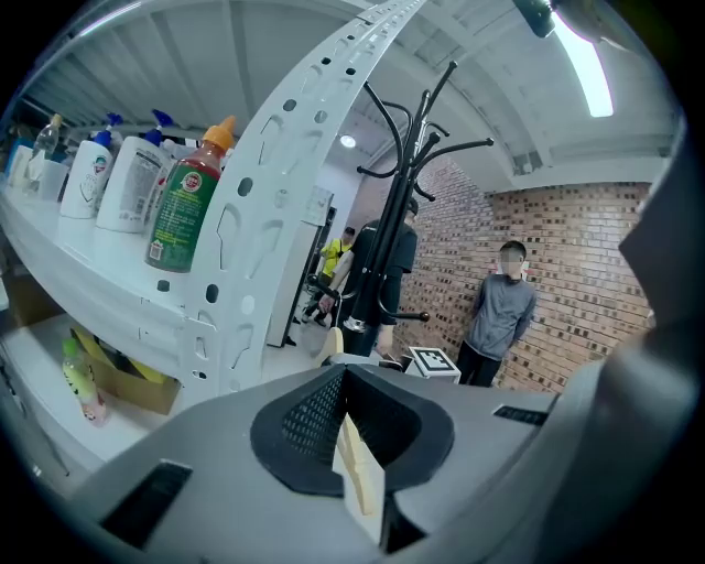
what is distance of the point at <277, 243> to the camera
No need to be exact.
Around 8 cm.

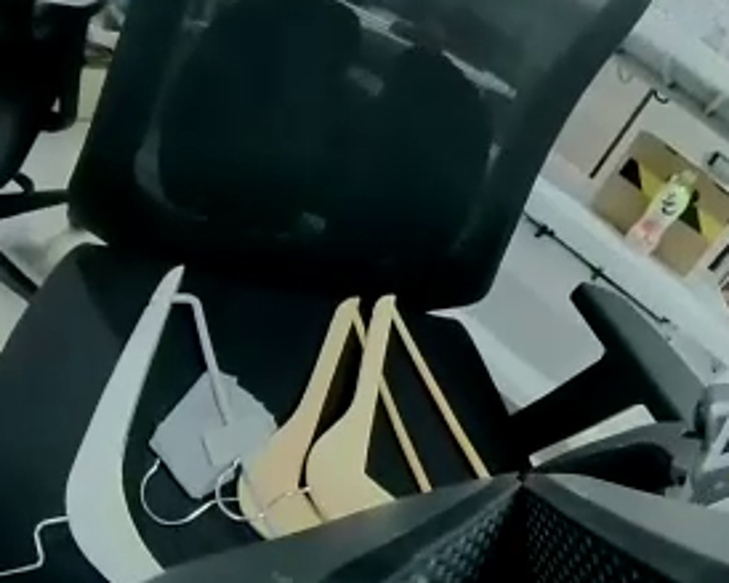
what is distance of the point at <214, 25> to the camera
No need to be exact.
Around 32 cm.

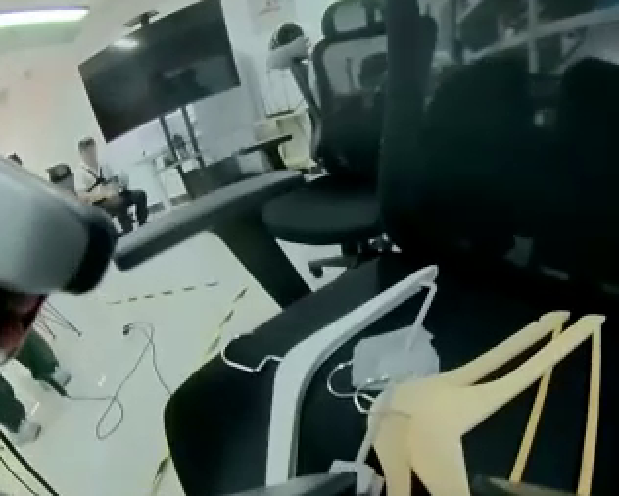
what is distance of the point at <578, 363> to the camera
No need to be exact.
Around 20 cm.

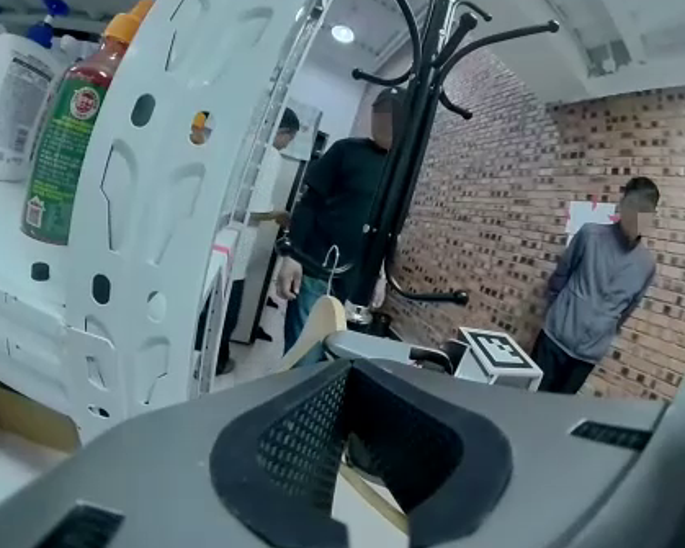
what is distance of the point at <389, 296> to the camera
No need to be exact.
Around 288 cm.

